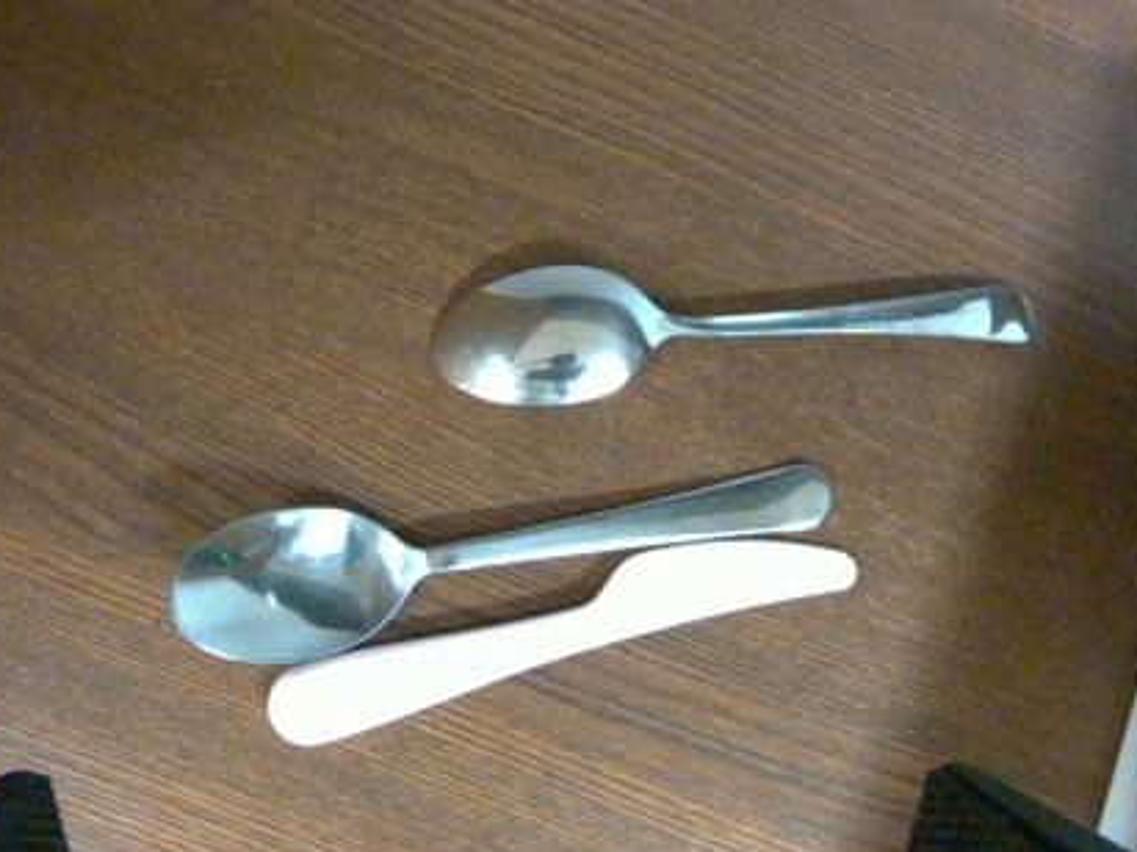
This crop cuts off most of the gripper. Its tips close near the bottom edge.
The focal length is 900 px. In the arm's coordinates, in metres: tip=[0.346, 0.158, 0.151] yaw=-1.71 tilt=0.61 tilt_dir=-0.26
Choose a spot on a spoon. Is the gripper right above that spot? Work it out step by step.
Spoon: pixel (557, 330)
Spot straight below the gripper: (446, 705)
Error right in the picture ≈ 0.031 m
Error up in the picture ≈ 0.108 m
Picture right, in the arm's axes = (cos(yaw), sin(yaw)) = (cos(-1.71), sin(-1.71)) = (-0.139, -0.990)
Picture up, in the arm's axes = (-sin(yaw), cos(yaw)) = (0.990, -0.139)
Move = error right * picture right + error up * picture up = 0.031 * (-0.139, -0.990) + 0.108 * (0.990, -0.139) = (0.103, -0.046) m
Target = tip + move = (0.346, 0.158) + (0.103, -0.046) = (0.449, 0.112) m
Distance to move = sqrt(0.103^2 + (-0.046)^2) = 0.113 m
Lined up (within 0.02 m)? 0.113 >= 0.02, so no
